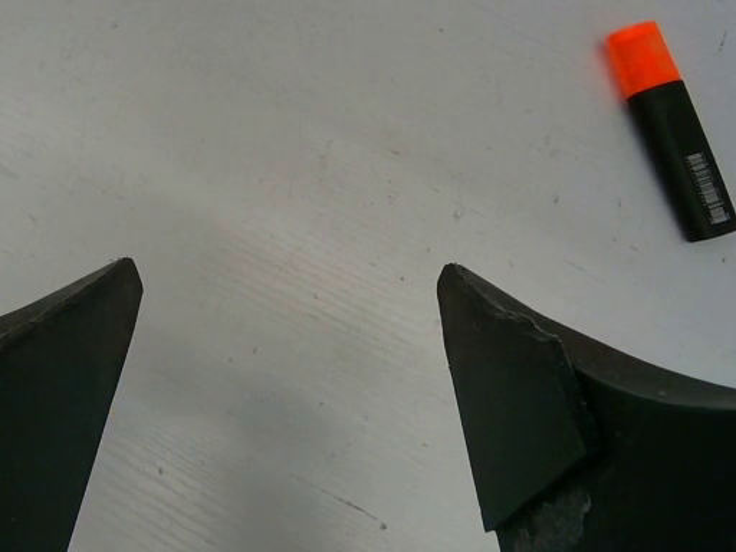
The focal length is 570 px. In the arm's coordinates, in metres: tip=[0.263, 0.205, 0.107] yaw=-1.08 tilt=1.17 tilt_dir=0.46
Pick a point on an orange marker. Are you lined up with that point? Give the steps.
Orange marker: at (660, 105)
Where the gripper would land, going straight down: (282, 314)
Gap right in the picture ≈ 0.171 m
Gap up in the picture ≈ 0.095 m
Picture right, in the arm's axes = (cos(yaw), sin(yaw)) = (cos(-1.08), sin(-1.08)) = (0.471, -0.882)
Picture up, in the arm's axes = (-sin(yaw), cos(yaw)) = (0.882, 0.471)
Move = gap right × picture right + gap up × picture up = 0.171 × (0.471, -0.882) + 0.095 × (0.882, 0.471) = (0.164, -0.106) m
New position = tip + move = (0.263, 0.205) + (0.164, -0.106) = (0.427, 0.099) m
Length of the move = √(0.164² + (-0.106)²) = 0.195 m
Lined up (within 0.02 m)? 0.195 ≥ 0.02, so no
